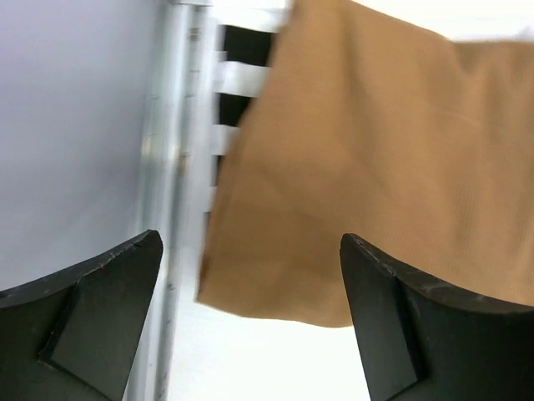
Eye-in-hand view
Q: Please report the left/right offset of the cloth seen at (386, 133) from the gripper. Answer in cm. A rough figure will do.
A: 8 centimeters right
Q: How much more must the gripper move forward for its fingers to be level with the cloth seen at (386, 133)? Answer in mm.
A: 66 millimeters
